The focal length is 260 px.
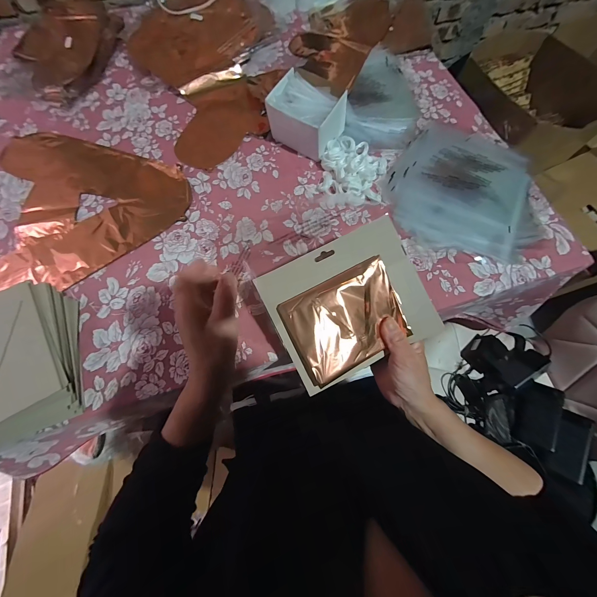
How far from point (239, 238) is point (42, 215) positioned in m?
0.351

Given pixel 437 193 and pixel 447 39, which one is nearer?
pixel 437 193

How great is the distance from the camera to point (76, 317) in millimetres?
393

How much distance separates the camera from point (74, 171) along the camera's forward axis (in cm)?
49.4

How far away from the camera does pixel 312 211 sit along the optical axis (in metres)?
0.467

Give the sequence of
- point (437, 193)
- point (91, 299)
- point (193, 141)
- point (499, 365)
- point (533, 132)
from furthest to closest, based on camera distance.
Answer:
point (533, 132) > point (499, 365) > point (193, 141) > point (437, 193) > point (91, 299)

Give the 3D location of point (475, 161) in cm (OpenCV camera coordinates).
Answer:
(33.6, -26.1, 49.9)

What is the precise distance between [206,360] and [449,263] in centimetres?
39.5

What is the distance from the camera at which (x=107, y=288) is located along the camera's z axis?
416mm

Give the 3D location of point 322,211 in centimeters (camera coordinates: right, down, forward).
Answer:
(4.3, -15.4, 46.6)

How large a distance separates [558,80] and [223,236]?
60.41 inches

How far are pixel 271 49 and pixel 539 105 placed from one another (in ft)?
4.203

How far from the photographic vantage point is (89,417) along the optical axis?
356 millimetres

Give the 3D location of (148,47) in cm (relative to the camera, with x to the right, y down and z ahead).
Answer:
(-34.8, -58.3, 60.7)

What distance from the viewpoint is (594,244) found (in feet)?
3.142

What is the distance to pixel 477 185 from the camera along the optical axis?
47.1cm

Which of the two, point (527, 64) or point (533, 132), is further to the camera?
point (527, 64)

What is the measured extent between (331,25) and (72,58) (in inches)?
24.58

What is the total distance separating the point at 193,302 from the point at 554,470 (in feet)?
2.761

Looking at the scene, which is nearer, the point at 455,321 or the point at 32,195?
the point at 32,195

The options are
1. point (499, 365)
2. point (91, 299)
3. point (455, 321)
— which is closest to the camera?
point (91, 299)

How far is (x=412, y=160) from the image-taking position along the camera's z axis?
499mm

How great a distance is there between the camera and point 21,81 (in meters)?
0.582
